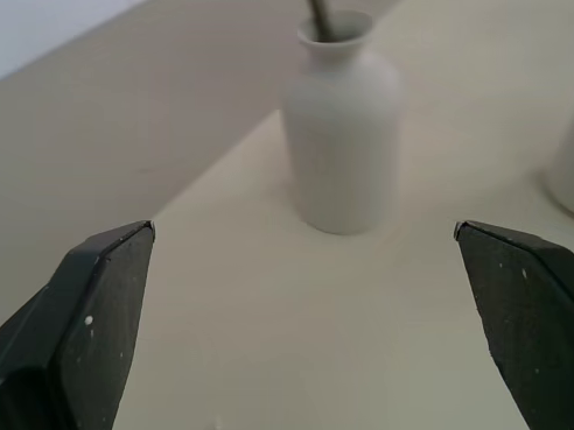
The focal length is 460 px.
am i right that point [466, 204] is further from camera than point [294, 101]
Answer: yes
point [567, 300] further than 1 inch from cam
Answer: yes
I need to know if point [333, 48] is closer than 20 inches to the camera.
Answer: yes
Identify the one closer to the camera: point [312, 21] or point [126, 301].
Answer: point [126, 301]
Give the depth of point [312, 91] relative to the camera. Report lengths in inches.
Answer: 10.2
Quick check: how far is point [312, 91] from point [466, 204]? Report lengths in inches.
Answer: 5.9
